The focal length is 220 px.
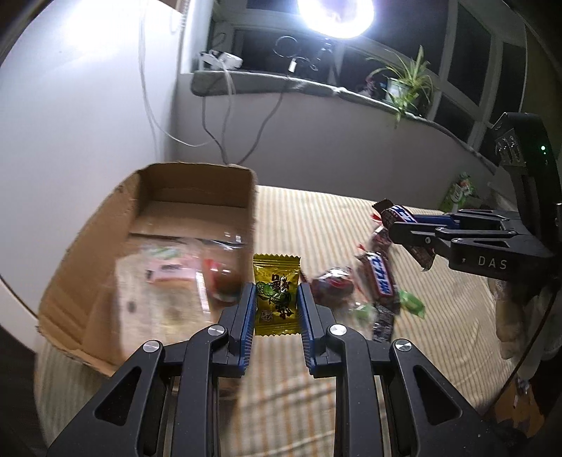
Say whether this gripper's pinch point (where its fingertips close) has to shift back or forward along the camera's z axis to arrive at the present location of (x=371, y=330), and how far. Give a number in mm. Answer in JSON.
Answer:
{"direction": "forward", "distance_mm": 60}

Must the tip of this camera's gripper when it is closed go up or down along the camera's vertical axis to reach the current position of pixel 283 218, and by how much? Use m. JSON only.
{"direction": "up", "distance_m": 0.057}

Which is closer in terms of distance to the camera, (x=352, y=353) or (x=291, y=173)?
(x=352, y=353)

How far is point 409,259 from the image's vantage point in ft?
0.942

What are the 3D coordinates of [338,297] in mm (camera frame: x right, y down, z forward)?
(60, 62, 199)

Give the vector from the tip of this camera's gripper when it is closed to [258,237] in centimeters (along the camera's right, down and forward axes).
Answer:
(-2.3, -3.1, 14.2)

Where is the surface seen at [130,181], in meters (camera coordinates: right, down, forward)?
(-0.192, -0.069, 0.231)

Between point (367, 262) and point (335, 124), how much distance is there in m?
0.520

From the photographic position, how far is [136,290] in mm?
144

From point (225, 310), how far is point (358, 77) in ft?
5.007

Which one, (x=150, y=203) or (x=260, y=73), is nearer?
(x=150, y=203)

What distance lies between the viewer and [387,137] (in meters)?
0.627

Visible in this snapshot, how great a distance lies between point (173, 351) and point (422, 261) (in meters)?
0.187

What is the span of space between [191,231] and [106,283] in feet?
0.406

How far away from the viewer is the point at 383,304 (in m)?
0.212

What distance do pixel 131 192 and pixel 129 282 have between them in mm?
146

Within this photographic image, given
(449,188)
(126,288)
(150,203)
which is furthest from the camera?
(449,188)

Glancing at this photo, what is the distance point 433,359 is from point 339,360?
8.04 inches

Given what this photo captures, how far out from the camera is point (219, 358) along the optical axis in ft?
0.218

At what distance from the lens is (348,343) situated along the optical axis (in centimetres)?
6.8

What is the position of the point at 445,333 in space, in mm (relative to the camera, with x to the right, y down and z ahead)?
(212, 126, 189)

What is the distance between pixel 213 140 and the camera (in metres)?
0.594

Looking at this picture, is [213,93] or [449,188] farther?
[449,188]

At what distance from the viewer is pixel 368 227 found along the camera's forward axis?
327 millimetres

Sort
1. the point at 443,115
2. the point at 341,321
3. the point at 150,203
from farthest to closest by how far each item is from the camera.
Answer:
the point at 443,115, the point at 150,203, the point at 341,321

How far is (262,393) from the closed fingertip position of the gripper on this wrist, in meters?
0.091

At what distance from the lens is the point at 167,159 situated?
0.546 metres
